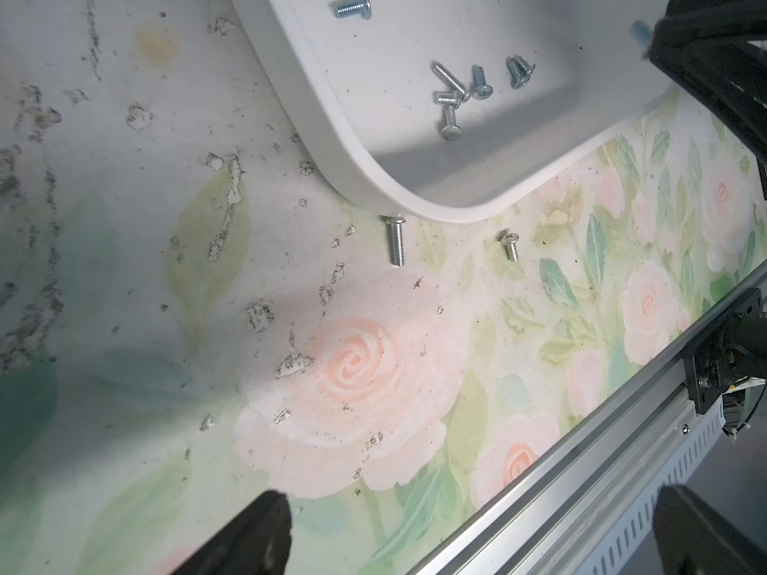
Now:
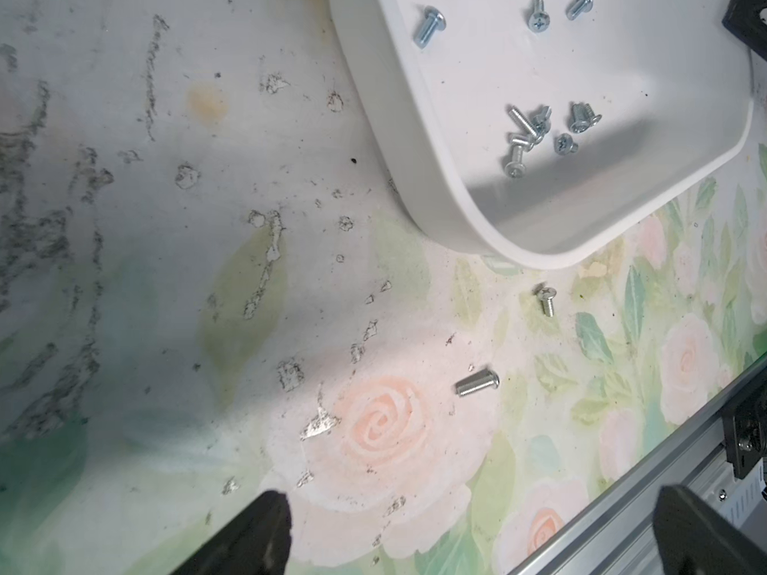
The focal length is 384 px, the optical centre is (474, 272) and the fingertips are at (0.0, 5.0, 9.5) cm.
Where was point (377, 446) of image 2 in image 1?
[351, 385]
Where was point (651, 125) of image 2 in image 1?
[586, 81]
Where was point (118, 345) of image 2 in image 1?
[80, 285]
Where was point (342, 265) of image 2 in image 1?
[305, 209]
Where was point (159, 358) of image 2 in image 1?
[125, 299]
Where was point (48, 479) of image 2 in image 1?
[19, 417]
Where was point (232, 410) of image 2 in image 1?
[203, 349]
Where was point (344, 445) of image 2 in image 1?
[318, 383]
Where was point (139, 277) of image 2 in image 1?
[97, 218]
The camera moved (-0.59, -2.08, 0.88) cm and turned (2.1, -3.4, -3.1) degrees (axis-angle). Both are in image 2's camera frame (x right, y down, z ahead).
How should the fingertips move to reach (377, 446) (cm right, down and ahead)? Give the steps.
Match in image 1: (351, 385)
Lens distortion: small
With the camera's turn undone = (351, 385) rotated by (-2.1, 3.4, 3.1) degrees = (368, 392)
Parallax in y = 392 - 446 = -54 px
Pixels from centre = 392 - 272 = 120 px
Depth = (focal length · move down - pixels from centre · move ahead) / parallax = (384 · (-2.08) - 120 · 0.88) / (-54) = (-798.72 - 105.6) / (-54) = -904.32 / (-54) = 16.7 cm
Right of the camera ≈ -4.2 cm
Down from the camera ≈ 7.1 cm
From the fingertips = (right, down, depth) - fingertips = (-4.2, 7.1, 16.7) - (0.0, 5.0, 9.5) = (-4.2, 2.1, 7.2) cm
Between the fingers? no
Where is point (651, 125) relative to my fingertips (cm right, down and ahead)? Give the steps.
Match in image 1: (586, 81)
Lens distortion: small, but non-square pixels can throw off triangulation
Estimated depth ≈ 27.7 cm
Right of the camera ≈ 12.9 cm
Down from the camera ≈ -10.0 cm
From the fingertips = (right, down, depth) - fingertips = (12.9, -10.0, 27.7) - (0.0, 5.0, 9.5) = (12.9, -15.0, 18.2) cm
Between the fingers? no
